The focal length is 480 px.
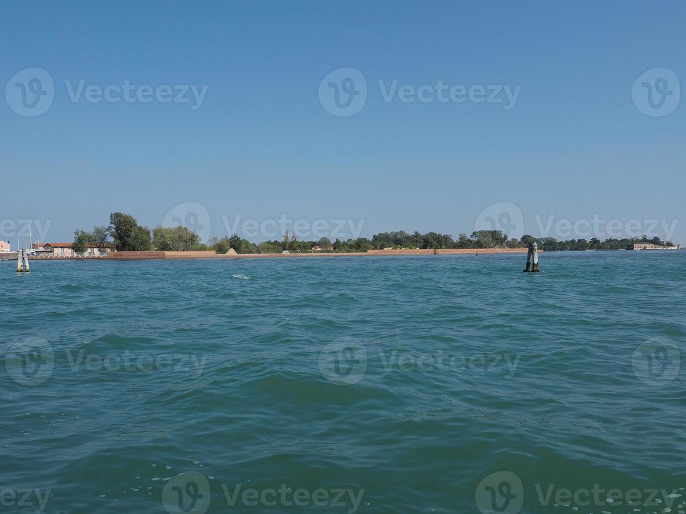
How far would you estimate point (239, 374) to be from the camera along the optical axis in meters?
8.04

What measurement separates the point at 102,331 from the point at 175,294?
427 inches

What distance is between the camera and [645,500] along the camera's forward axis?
4.13m

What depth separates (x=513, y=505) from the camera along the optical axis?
407cm

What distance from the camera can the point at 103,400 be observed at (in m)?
6.69

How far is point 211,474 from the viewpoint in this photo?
451 centimetres

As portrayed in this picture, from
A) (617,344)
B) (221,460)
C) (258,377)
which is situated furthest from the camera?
(617,344)

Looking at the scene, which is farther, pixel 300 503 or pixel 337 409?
pixel 337 409

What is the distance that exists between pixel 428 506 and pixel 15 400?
595 centimetres

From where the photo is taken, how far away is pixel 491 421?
228 inches

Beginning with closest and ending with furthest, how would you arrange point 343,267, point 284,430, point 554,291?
point 284,430 < point 554,291 < point 343,267

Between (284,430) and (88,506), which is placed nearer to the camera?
(88,506)

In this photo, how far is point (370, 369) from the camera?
8292 mm

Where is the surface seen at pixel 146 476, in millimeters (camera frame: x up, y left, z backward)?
(-2043, 1827, -4455)

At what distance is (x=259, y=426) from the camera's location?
5770mm

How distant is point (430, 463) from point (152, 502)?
8.42ft

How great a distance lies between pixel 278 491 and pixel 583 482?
2.74m

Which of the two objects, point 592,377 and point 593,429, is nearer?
point 593,429

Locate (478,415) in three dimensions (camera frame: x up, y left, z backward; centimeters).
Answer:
(-197, -168, -600)

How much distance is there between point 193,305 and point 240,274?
2409 centimetres

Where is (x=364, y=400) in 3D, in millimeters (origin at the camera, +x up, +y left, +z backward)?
(-1992, -292, -6685)

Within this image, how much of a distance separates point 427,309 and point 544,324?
13.9ft

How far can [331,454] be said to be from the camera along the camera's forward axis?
4.91 m
